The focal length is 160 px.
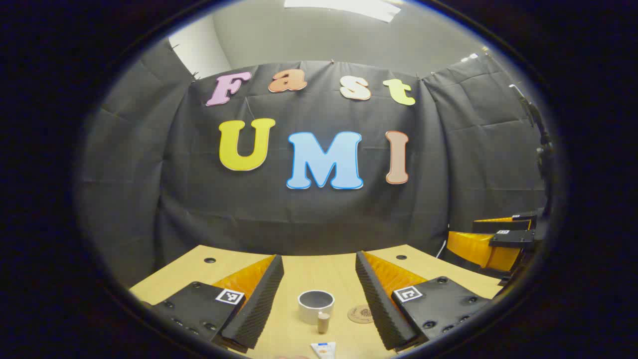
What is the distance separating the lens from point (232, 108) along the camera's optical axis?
0.637 m

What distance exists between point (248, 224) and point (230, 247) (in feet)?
0.636

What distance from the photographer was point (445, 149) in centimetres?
61.3

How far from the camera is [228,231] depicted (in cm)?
63.5

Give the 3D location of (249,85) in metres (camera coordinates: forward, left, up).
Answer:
(0.642, 0.371, 0.604)

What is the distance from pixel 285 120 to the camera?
0.652m

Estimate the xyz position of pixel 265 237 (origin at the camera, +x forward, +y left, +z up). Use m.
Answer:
(0.644, 0.233, -0.269)

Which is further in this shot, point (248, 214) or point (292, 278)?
point (248, 214)

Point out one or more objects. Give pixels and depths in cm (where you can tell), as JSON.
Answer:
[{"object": "bright light", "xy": [343, 7]}, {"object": "desk", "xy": [309, 269], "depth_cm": 52.2}]

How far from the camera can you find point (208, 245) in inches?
24.69

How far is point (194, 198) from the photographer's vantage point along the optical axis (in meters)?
0.631

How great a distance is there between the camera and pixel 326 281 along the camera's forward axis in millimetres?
432

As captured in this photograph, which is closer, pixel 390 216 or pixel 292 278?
pixel 292 278

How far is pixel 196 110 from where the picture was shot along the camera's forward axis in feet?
2.036

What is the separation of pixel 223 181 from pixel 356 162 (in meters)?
0.607

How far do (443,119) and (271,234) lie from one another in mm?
1079

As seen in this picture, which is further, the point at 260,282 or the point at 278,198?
the point at 278,198

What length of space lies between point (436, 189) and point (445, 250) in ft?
1.302
